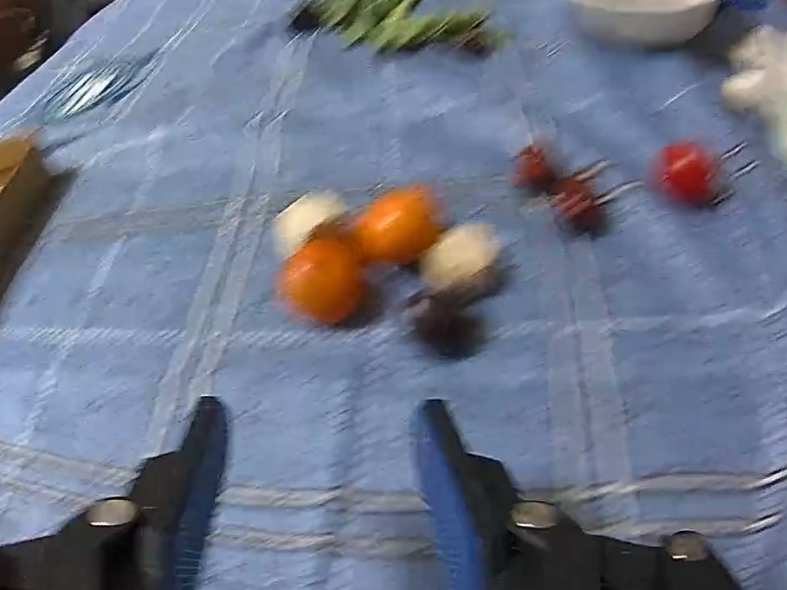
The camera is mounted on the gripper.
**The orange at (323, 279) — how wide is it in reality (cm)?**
3.4 centimetres or so.

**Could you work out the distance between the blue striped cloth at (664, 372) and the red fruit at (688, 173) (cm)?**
9.9 centimetres

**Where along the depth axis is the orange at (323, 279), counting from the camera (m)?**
0.205 metres, roughly.

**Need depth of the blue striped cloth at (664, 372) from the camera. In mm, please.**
The blue striped cloth at (664, 372) sits about 162 millimetres away.

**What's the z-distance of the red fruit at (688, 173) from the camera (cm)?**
19.8 centimetres or so.

